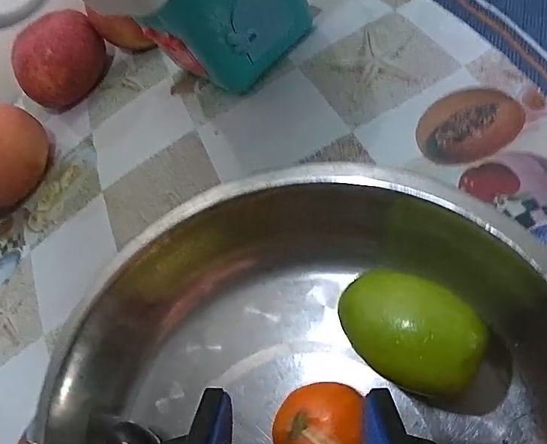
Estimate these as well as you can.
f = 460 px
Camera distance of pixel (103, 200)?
0.264 metres
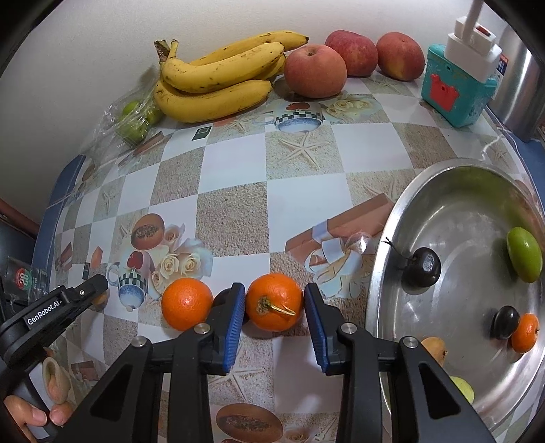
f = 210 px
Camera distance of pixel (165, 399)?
0.120 metres
